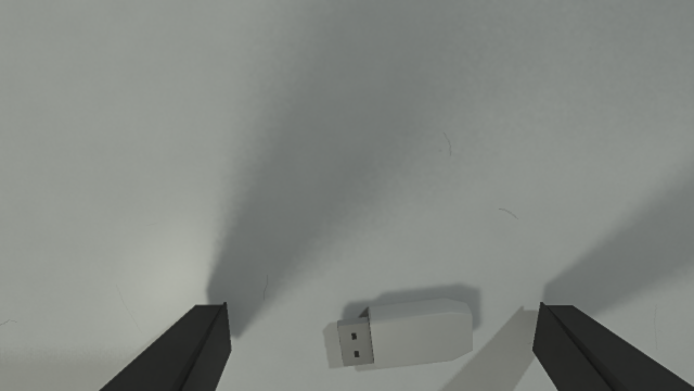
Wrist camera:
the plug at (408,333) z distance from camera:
11.1 cm.
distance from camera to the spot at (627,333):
12.2 cm.
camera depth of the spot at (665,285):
11.7 cm.
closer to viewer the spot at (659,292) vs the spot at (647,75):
The spot at (647,75).
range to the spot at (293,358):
12.3 cm.
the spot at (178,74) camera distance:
9.5 cm.
